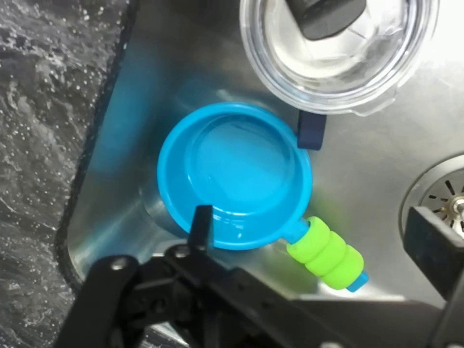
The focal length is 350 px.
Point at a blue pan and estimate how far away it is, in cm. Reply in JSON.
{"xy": [233, 174], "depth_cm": 31.3}
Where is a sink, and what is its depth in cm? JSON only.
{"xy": [361, 159], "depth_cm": 29.9}
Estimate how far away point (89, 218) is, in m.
0.224
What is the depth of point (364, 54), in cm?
17.7
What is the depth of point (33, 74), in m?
0.164
